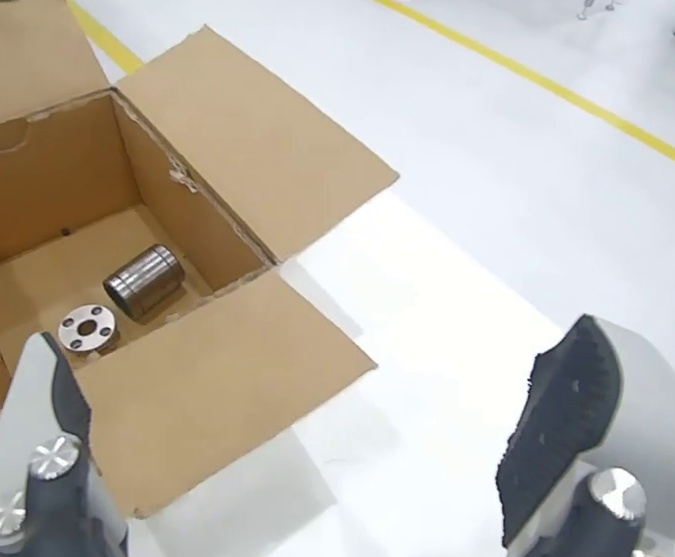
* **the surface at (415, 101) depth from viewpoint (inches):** 81
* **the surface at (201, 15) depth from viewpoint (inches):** 94
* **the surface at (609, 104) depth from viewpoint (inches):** 88
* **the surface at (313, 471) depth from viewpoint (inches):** 16
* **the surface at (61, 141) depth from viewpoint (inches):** 19
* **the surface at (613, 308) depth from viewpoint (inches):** 57
